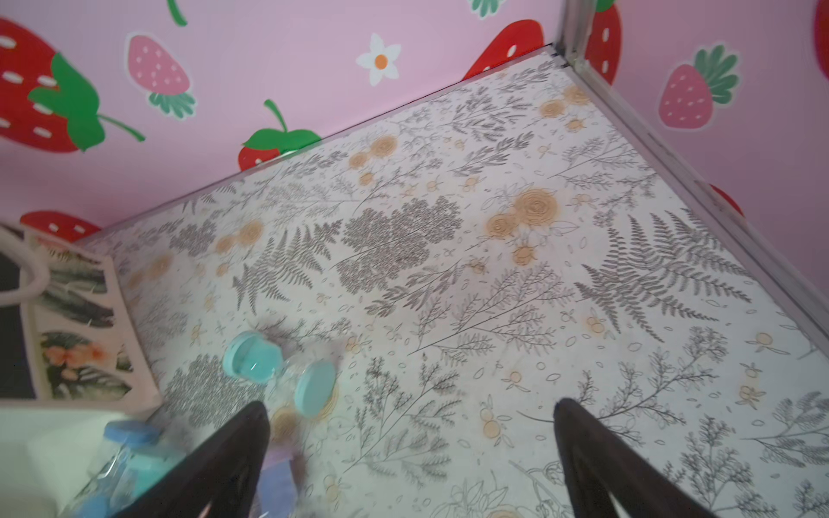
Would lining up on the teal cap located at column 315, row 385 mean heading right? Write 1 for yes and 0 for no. 0
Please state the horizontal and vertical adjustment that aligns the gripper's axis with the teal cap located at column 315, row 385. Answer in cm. 8.3 cm left, then 12.1 cm down
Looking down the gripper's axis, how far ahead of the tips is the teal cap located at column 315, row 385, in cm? 11.5 cm
